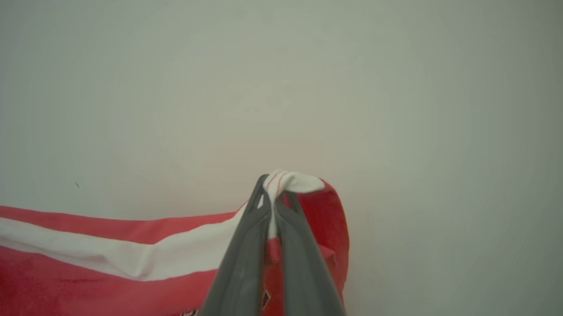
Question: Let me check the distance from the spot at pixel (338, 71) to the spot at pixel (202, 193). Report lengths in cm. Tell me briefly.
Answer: ~18.4 centimetres

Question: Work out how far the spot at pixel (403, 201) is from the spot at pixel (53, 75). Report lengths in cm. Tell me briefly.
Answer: Looks like 47.6 centimetres.

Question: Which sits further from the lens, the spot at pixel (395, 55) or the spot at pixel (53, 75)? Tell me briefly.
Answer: The spot at pixel (53, 75) is more distant.

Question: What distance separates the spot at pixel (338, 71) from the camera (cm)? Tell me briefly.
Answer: Around 18.1 centimetres.

